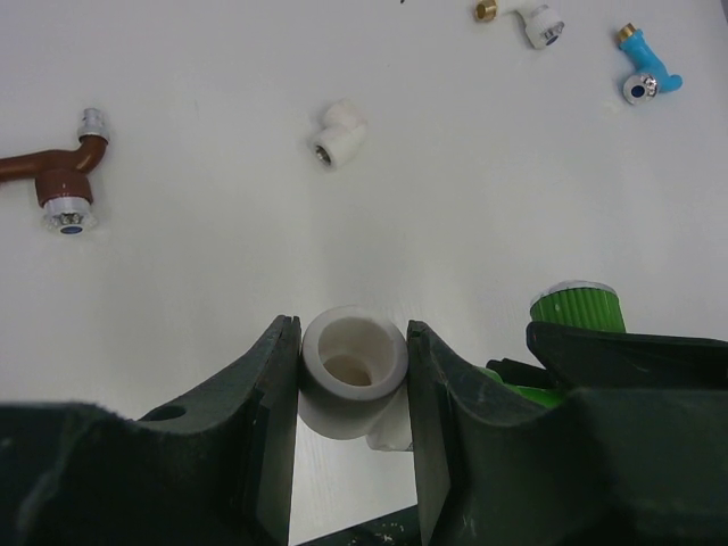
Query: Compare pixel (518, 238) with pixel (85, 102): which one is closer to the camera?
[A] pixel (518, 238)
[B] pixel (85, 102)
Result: [B] pixel (85, 102)
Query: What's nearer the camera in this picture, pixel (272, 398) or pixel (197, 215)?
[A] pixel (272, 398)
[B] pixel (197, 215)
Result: [A] pixel (272, 398)
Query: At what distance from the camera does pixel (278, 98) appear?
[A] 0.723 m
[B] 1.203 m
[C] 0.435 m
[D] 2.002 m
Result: [C] 0.435 m
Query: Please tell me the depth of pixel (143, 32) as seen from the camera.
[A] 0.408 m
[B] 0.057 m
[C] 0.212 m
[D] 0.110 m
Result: [A] 0.408 m
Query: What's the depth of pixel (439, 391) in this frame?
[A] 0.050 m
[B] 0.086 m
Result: [B] 0.086 m
